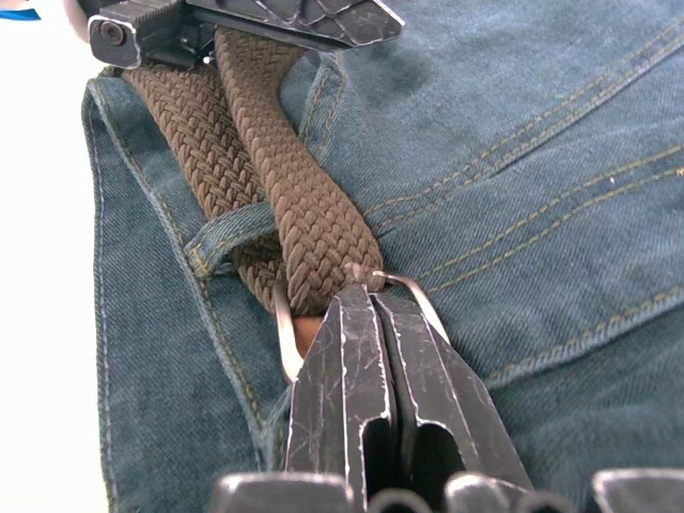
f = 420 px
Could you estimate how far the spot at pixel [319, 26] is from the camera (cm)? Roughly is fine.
The camera depth at the spot at pixel [319, 26] is 15 cm.
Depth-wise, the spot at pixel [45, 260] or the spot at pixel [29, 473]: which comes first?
Of the spot at pixel [45, 260] and the spot at pixel [29, 473], the camera is closer to the spot at pixel [29, 473].
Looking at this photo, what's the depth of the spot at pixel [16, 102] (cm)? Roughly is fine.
The spot at pixel [16, 102] has a depth from the camera of 20 cm.
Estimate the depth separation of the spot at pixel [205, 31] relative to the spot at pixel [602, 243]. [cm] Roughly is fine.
Relative to the camera, the spot at pixel [205, 31] is deeper than the spot at pixel [602, 243] by 5 cm.
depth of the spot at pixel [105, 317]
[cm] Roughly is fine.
The spot at pixel [105, 317] has a depth from the camera of 13 cm.
